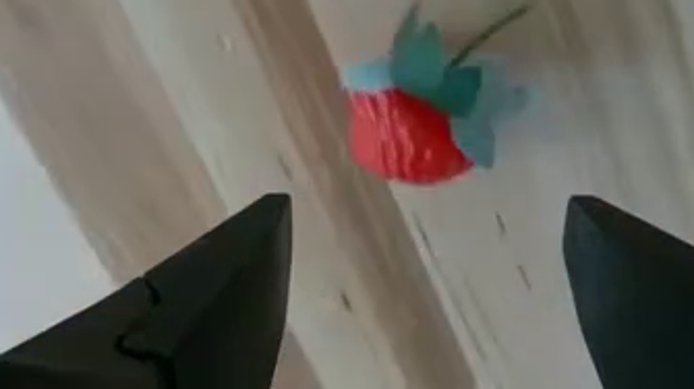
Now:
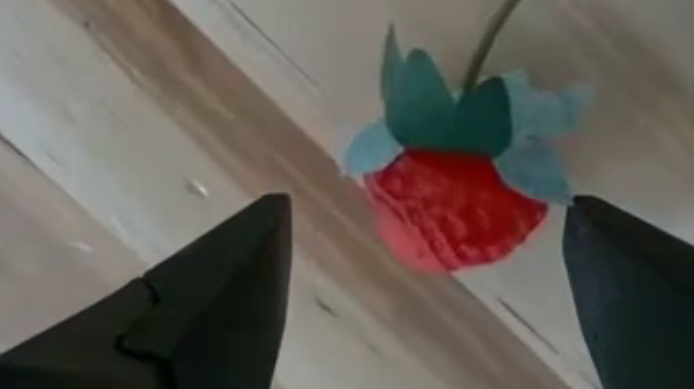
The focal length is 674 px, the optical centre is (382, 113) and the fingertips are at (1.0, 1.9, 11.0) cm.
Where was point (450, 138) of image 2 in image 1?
[429, 94]
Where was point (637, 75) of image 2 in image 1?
[582, 99]
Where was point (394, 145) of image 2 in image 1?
[387, 82]
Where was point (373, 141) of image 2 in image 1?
[373, 72]
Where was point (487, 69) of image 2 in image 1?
[474, 56]
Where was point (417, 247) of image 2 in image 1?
[373, 154]
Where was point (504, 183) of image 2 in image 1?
[451, 138]
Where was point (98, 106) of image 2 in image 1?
out of view
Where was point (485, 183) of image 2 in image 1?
[439, 133]
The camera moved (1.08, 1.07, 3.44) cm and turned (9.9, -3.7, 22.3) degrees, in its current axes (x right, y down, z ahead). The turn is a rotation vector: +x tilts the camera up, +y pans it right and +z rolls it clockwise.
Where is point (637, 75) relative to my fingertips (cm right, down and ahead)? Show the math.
Match in image 1: (582, 99)
Lens distortion: small
With the camera's turn undone = (582, 99) rotated by (-9.9, 3.7, -22.3) degrees = (631, 129)
Shift in y = 129 - 75 = 54 px
Pixels from centre = 129 - 113 = 16 px
Depth = (focal length · move down - pixels from centre · move ahead) / shift = (674 · 1.07 - 16 · 3.44) / 54 = (721.18 - 55.04) / 54 = 666.14 / 54 = 12.3 cm
Right of the camera = (x - centre x) · depth / focal length = (637 - 382) · 12.3 / 674 = 4.7 cm
Down from the camera = (y - centre y) · depth / focal length = (75 - 113) · 12.3 / 674 = -0.7 cm
From the fingertips = (right, down, depth) - fingertips = (4.7, -0.7, 12.3) - (1.0, 1.9, 11.0) = (3.7, -2.6, 1.3) cm
Between the fingers? no
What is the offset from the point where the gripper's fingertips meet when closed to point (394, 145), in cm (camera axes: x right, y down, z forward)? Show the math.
Match in image 1: (387, 82)
Lens distortion: small
With the camera's turn undone = (387, 82) rotated by (-9.9, 3.7, -22.3) degrees = (440, 188)
Shift in x = 440 - 394 = 46 px
Pixels from centre = 440 - 382 = 58 px
Depth = (focal length · move right - pixels from centre · move ahead) / shift = (674 · 1.08 - 58 · 3.44) / 46 = (727.92 - 199.52) / 46 = 528.4 / 46 = 11.5 cm
Right of the camera = (x - centre x) · depth / focal length = (394 - 382) · 11.5 / 674 = 0.2 cm
Down from the camera = (y - centre y) · depth / focal length = (145 - 113) · 11.5 / 674 = 0.5 cm
From the fingertips = (right, down, depth) - fingertips = (0.2, 0.5, 11.5) - (1.0, 1.9, 11.0) = (-0.8, -1.4, 0.5) cm
Between the fingers? maybe
